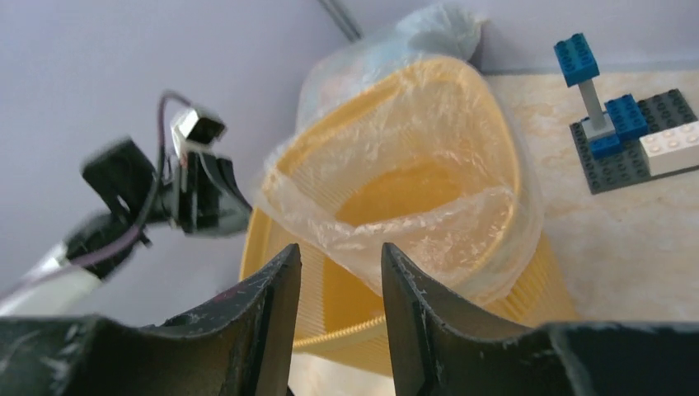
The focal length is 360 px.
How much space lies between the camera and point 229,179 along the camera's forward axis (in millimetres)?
438

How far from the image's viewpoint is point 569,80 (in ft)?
1.301

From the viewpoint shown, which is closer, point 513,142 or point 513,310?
point 513,142

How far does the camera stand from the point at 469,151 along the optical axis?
0.293 m

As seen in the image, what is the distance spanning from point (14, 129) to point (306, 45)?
600mm

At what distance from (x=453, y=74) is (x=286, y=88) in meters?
0.659

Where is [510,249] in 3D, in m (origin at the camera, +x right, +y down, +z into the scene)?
(0.086, 0.026, 0.189)

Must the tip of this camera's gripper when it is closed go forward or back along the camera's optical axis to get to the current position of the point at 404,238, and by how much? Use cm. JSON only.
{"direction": "forward", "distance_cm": 5.3}

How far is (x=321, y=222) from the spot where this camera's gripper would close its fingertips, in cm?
9.9

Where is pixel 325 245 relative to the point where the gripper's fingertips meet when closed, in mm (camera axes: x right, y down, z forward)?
(-12, 9, 83)

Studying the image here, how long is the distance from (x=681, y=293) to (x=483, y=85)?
319 millimetres

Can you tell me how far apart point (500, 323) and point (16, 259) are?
877 millimetres

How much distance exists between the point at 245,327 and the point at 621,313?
1.488ft

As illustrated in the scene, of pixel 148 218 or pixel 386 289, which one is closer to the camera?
pixel 386 289

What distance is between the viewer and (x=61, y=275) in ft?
1.379

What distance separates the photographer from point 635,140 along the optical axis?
0.462 meters

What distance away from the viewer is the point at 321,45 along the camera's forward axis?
89.6 cm

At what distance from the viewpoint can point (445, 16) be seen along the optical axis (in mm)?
636

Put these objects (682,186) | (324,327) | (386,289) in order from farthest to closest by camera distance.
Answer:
(682,186) → (324,327) → (386,289)

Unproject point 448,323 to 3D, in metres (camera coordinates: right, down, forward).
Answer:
(0.020, 0.025, 0.071)

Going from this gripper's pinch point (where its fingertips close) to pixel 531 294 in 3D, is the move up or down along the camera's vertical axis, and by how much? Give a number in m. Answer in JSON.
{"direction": "down", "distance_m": 0.047}

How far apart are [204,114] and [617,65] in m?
0.621

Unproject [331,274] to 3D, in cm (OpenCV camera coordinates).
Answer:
(-2.1, 8.4, 40.9)

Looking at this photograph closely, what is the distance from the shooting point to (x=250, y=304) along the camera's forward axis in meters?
0.083

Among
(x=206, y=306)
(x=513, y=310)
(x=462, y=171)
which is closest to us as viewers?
(x=206, y=306)

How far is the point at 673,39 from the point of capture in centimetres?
49.2

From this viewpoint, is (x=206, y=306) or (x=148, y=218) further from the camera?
(x=148, y=218)
